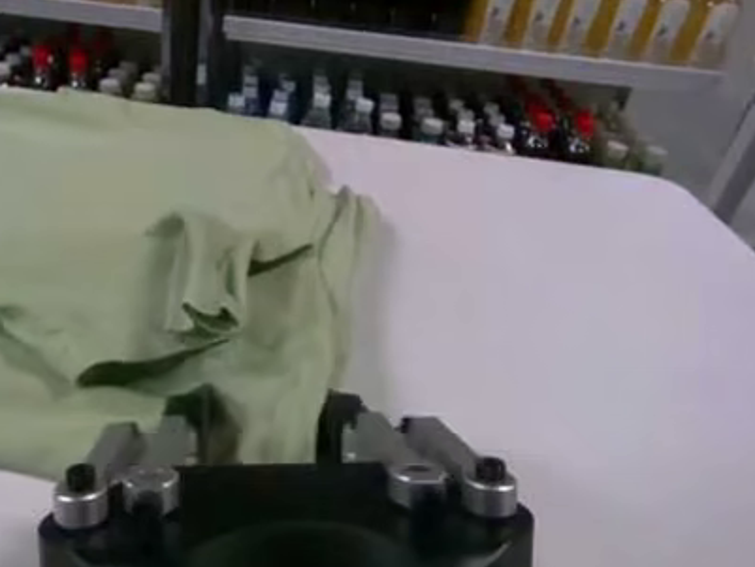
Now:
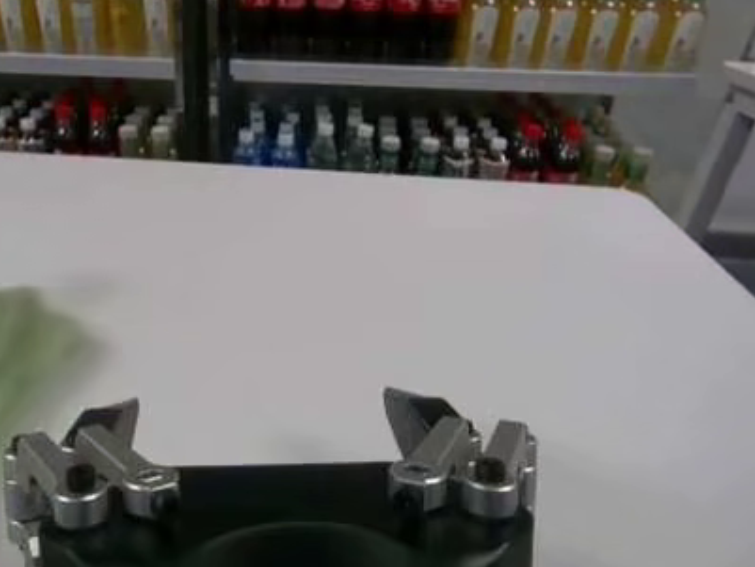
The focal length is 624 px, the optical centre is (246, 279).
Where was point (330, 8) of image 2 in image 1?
out of view
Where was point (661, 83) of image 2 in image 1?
[685, 79]
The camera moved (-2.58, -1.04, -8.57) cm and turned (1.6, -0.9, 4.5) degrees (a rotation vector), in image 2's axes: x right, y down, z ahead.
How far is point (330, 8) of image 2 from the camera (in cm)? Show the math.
Match in image 1: out of view, so can't triangulate
Estimated depth ≈ 117.3 cm
